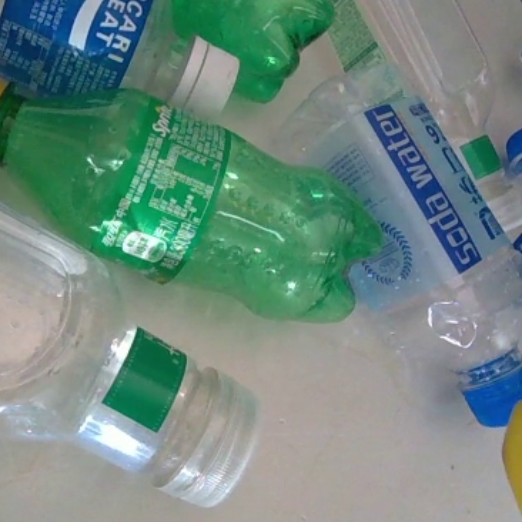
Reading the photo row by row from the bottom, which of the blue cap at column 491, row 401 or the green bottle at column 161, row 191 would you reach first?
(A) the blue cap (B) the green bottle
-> (A)
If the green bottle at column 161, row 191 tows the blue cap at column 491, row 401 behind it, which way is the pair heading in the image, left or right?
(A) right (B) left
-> (B)
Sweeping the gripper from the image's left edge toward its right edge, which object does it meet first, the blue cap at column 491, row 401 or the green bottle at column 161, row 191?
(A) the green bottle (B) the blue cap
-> (A)
